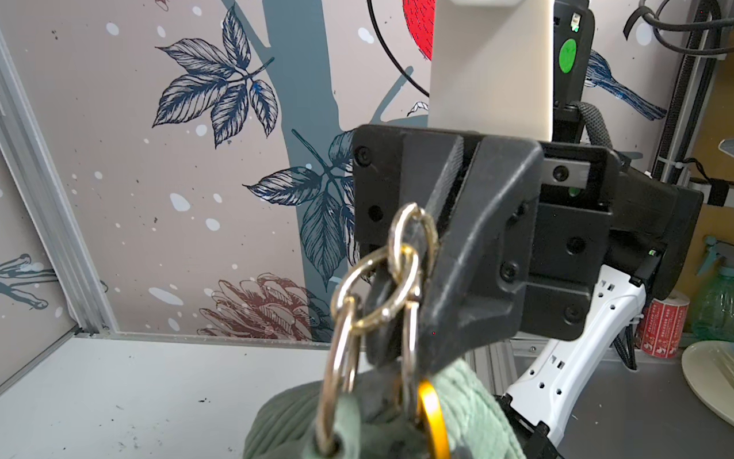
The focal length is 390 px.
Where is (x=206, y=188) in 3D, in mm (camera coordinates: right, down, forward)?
(-263, -64, 717)

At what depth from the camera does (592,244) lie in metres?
0.130

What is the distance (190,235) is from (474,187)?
2.435 feet

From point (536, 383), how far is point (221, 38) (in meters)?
0.606

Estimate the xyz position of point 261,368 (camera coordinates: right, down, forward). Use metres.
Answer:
(-0.173, 0.224, 0.699)

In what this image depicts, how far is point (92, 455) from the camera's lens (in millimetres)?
583

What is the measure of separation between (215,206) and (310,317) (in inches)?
10.14

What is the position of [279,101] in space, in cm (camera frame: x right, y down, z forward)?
(-12.6, -18.3, 63.1)

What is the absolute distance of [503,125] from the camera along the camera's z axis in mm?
141

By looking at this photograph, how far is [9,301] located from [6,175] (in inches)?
7.91

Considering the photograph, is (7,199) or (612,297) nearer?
(612,297)

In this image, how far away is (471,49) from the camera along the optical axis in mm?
132

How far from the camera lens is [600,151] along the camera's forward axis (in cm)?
13.1

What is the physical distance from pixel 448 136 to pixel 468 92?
0.92 inches

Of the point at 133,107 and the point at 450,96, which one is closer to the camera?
the point at 450,96

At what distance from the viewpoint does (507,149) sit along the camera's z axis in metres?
0.117

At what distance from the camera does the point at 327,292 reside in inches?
30.06

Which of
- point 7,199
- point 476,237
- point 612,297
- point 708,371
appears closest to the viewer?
point 476,237

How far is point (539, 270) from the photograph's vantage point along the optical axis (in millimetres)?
139

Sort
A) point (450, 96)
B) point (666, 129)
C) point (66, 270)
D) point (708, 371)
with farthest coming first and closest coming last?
point (66, 270), point (708, 371), point (666, 129), point (450, 96)

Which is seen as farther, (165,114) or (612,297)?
(165,114)

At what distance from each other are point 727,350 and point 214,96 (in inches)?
37.93

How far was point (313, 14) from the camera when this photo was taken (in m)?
0.571
